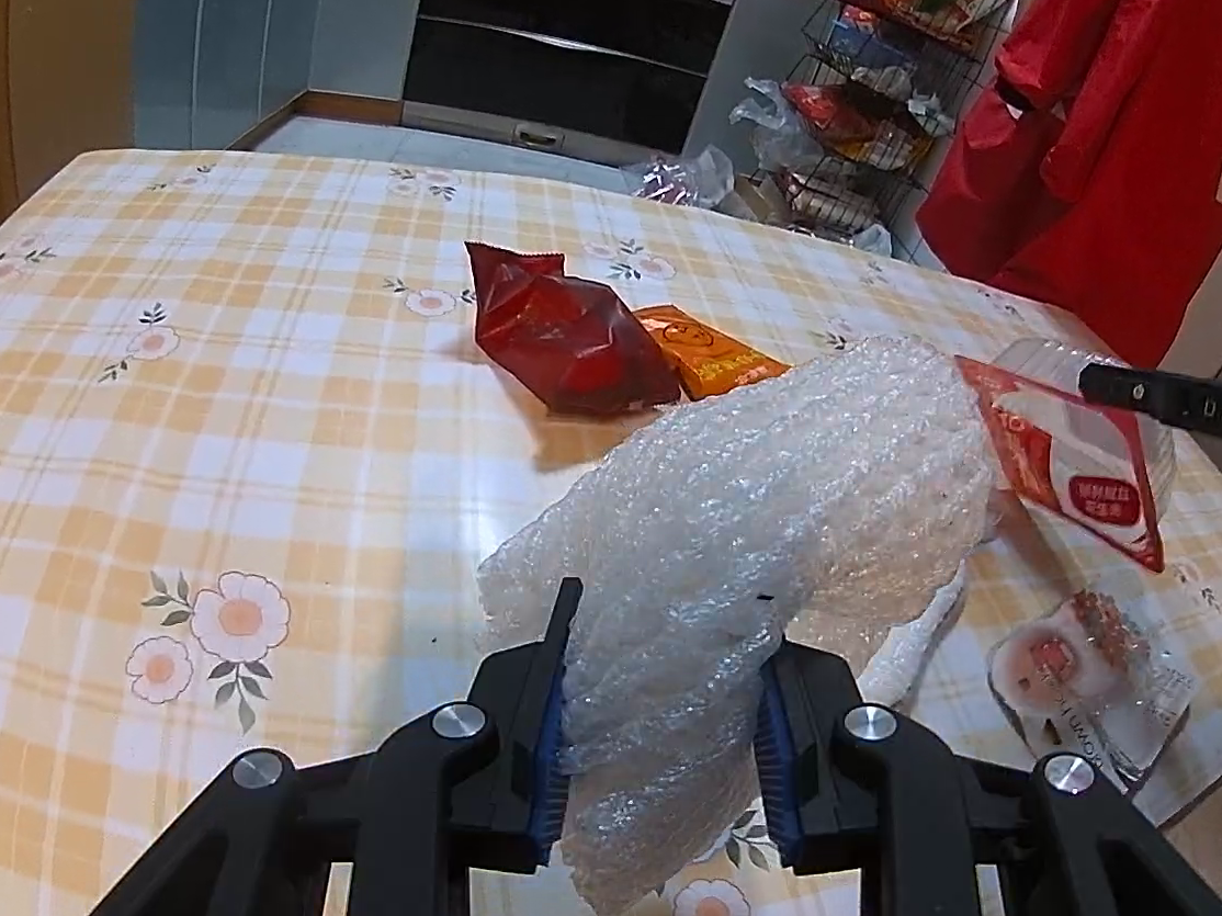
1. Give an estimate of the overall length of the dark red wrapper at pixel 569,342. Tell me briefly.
Somewhere around 126 mm.
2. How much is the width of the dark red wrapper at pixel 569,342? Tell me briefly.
Something like 68 mm.
